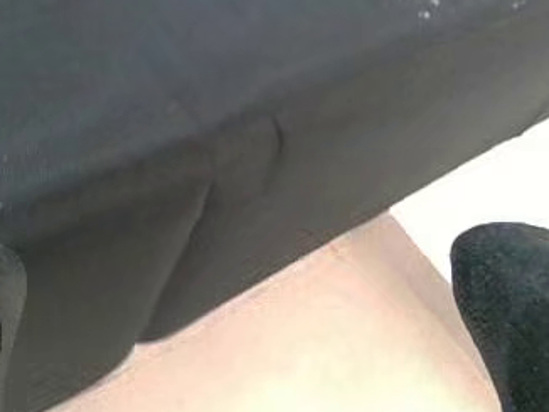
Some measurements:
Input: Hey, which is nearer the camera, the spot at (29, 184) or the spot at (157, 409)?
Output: The spot at (29, 184)
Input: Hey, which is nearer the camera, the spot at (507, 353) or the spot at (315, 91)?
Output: The spot at (507, 353)
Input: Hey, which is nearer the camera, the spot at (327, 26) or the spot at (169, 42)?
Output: The spot at (169, 42)
